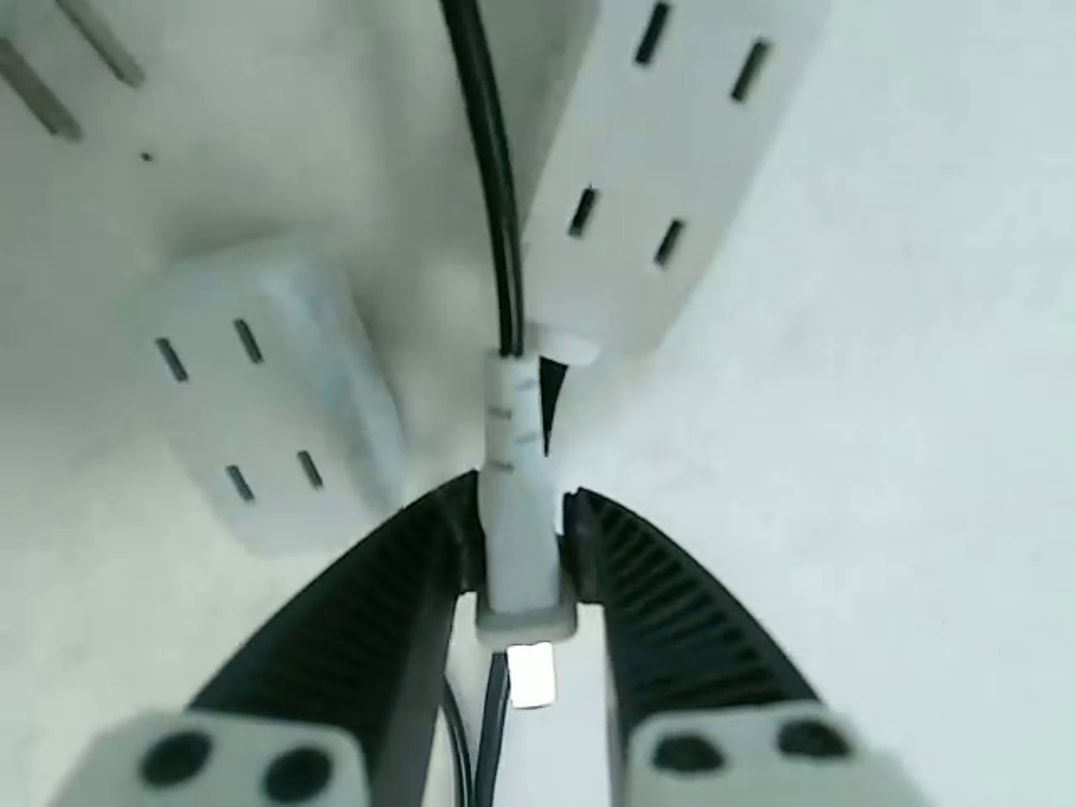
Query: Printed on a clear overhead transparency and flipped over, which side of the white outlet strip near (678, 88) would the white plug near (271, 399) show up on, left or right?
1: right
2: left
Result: 1
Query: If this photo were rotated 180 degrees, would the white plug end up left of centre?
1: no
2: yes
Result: 1
